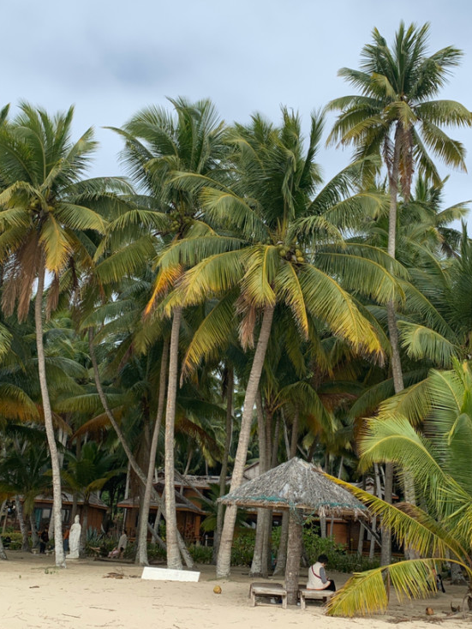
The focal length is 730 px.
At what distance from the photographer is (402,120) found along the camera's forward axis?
761 inches

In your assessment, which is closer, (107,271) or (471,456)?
(471,456)

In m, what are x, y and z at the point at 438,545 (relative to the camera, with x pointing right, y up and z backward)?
(3.53, -4.04, -12.59)

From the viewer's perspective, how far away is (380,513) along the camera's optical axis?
12699mm

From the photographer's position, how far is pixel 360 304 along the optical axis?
1790cm

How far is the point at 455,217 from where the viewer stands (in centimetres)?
3024

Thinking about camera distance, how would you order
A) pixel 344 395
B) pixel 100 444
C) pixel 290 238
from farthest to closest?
pixel 100 444 > pixel 344 395 > pixel 290 238

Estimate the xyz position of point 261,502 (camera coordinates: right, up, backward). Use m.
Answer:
(0.45, -3.28, -12.63)

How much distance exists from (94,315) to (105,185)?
443 centimetres

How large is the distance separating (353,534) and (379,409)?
18103mm

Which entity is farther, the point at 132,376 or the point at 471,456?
the point at 132,376

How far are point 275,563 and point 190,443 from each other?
836 centimetres

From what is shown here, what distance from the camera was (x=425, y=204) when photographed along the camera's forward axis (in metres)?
29.1

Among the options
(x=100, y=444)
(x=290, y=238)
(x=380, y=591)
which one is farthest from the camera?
(x=100, y=444)

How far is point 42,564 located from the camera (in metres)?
20.7

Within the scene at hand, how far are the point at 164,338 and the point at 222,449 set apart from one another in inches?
389

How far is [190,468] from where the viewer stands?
43.8 meters

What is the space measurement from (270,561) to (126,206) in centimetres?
1113

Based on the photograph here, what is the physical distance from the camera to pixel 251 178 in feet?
56.5

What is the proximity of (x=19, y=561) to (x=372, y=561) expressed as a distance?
11806mm

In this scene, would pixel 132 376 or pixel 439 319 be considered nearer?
pixel 439 319

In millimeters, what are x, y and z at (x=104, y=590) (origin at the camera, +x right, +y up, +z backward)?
(-2507, -5238, -13845)

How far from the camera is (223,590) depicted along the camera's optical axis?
14.8m
